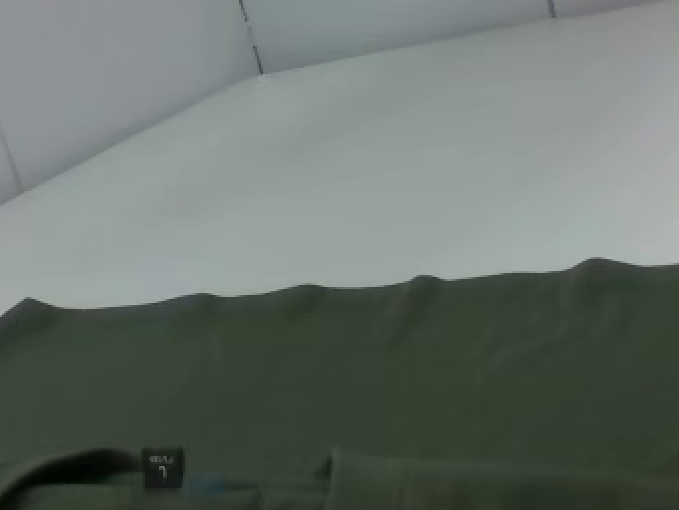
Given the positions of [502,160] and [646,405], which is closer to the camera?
[646,405]

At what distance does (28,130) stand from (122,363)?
24.17 inches

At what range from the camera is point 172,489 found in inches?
17.14

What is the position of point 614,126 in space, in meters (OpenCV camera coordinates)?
(0.175, -0.082, 0.782)

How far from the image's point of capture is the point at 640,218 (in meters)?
0.61

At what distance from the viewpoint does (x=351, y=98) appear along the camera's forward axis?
1131mm

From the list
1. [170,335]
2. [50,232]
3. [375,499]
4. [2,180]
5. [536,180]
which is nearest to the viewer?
[375,499]

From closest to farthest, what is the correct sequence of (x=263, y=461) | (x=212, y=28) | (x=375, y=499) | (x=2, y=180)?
(x=375, y=499)
(x=263, y=461)
(x=2, y=180)
(x=212, y=28)

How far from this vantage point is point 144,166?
1.11 metres

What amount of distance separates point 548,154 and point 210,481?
39.0cm

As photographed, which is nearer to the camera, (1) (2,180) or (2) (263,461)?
(2) (263,461)

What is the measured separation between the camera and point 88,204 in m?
1.01

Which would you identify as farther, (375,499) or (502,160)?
(502,160)

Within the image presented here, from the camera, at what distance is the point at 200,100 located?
1364 mm

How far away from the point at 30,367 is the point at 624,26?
0.65m

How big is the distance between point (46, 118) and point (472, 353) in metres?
0.78

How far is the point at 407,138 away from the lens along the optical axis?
2.992ft

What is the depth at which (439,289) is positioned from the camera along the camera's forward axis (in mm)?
588

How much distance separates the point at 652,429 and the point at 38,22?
915 millimetres

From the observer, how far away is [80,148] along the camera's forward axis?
1219 mm

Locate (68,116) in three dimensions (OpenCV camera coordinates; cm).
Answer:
(-27.4, -14.0, 120.6)

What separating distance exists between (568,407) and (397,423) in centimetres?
6.5

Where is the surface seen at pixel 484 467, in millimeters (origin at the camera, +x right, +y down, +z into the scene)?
(47, 69, 398)
